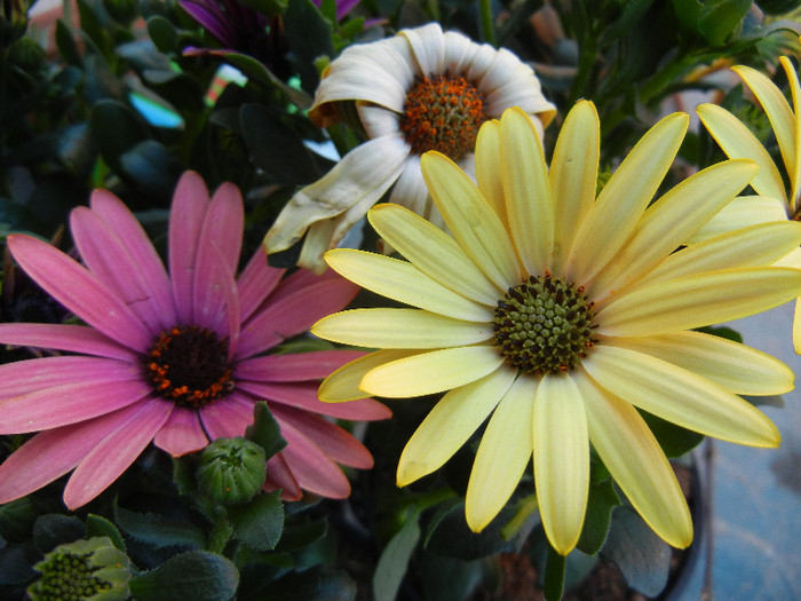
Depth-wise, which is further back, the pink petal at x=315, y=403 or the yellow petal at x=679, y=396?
the pink petal
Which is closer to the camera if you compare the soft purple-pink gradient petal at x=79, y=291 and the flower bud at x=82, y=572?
the flower bud
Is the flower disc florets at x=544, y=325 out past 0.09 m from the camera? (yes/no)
yes
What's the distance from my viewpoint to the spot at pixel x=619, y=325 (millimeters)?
~152 mm
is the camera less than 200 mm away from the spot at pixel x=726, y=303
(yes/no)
yes
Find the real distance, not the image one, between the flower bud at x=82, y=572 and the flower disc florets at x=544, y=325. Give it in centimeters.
~7.1 cm
